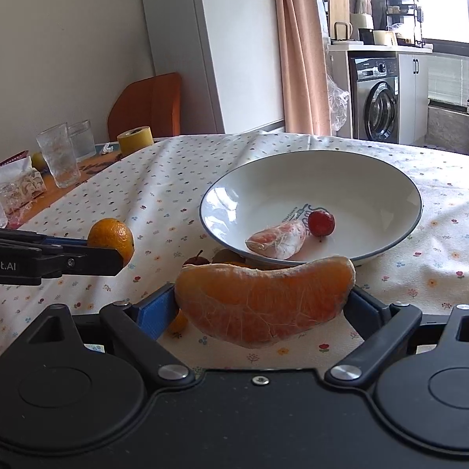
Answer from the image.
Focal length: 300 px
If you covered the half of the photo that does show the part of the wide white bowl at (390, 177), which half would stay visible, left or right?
left

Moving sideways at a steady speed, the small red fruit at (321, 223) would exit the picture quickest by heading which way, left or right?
right

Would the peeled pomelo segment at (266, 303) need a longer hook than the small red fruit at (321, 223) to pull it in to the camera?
no

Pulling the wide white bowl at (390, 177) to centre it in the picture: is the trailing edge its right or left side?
right

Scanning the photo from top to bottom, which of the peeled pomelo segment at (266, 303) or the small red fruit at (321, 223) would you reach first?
the small red fruit

